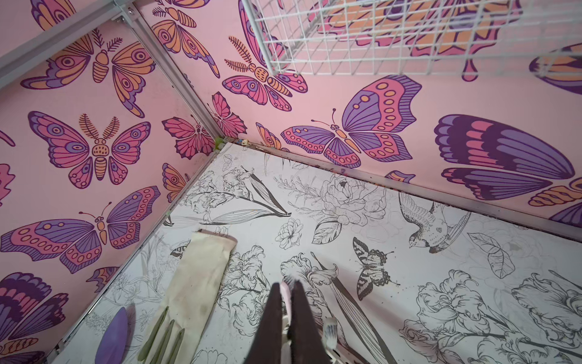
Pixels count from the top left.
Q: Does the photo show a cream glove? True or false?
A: True
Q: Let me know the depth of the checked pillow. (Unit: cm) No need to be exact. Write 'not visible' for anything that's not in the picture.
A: not visible
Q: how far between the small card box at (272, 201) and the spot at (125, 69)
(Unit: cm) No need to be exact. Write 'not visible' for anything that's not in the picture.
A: not visible
